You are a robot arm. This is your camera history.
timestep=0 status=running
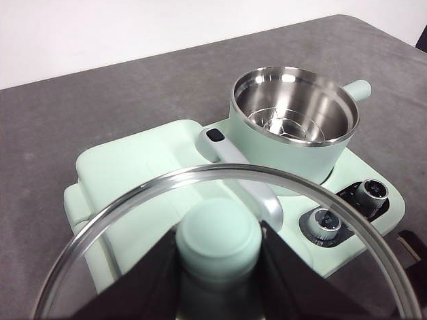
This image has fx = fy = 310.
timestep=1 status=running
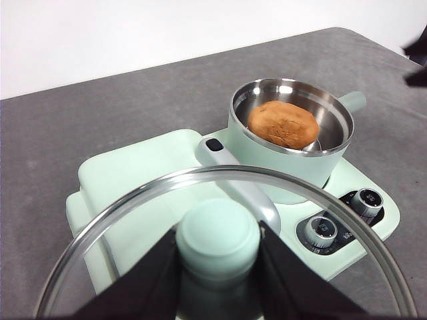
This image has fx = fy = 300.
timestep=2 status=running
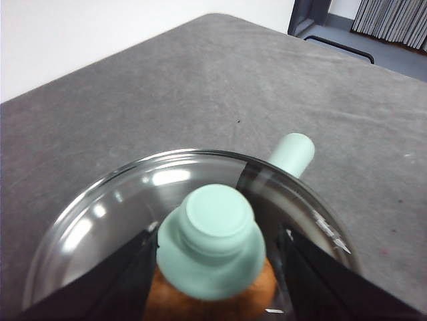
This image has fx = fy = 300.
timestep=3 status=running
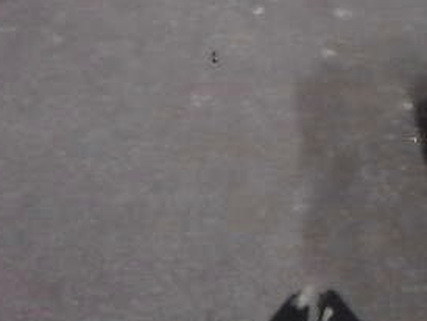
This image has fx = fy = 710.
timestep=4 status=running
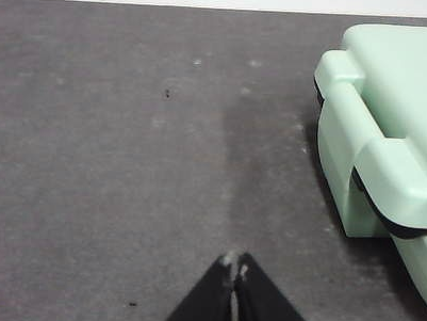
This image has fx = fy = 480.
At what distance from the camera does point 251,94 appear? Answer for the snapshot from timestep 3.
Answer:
419 mm
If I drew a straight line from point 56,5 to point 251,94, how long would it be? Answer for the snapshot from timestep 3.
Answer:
187 mm
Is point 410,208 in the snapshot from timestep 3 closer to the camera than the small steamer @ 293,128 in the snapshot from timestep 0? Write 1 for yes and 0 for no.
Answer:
1
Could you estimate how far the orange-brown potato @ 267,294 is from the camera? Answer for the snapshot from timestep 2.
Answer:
144 mm
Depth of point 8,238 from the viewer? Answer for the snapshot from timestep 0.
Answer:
380 mm
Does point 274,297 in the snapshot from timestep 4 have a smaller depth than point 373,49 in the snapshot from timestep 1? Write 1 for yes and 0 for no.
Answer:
1
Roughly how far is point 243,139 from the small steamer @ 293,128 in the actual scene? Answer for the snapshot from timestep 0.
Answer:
114 mm
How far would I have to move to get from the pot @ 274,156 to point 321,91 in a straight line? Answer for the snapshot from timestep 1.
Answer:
152 mm
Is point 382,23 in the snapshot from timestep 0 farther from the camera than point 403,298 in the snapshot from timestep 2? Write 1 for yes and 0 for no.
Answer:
1
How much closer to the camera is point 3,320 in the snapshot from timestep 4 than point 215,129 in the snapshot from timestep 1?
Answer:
324 mm
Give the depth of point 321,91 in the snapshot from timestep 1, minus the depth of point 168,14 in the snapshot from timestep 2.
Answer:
-235 mm
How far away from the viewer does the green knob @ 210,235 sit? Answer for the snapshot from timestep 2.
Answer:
117 mm
